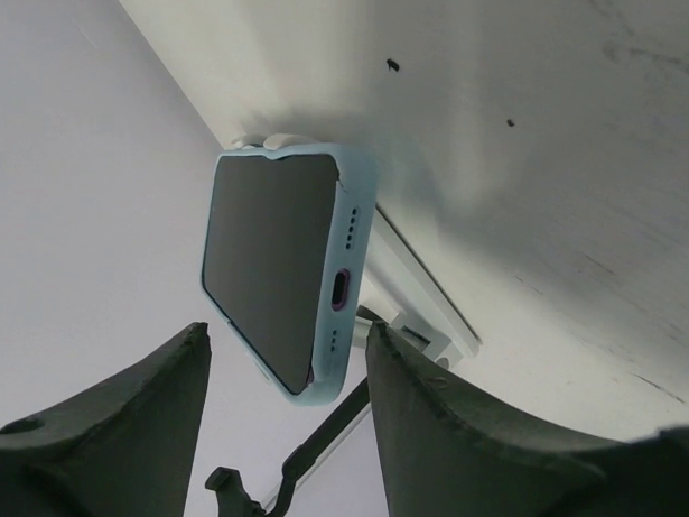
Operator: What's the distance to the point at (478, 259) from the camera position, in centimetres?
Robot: 15.1 centimetres from the camera.
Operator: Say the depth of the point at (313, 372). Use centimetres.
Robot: Roughly 12.7 centimetres.
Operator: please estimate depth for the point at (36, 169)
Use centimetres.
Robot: The point at (36, 169) sits about 28.2 centimetres away.
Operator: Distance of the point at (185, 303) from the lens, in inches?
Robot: Maybe 17.3 inches.
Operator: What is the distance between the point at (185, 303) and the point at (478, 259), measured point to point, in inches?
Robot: ~13.7 inches
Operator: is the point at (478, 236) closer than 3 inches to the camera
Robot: No
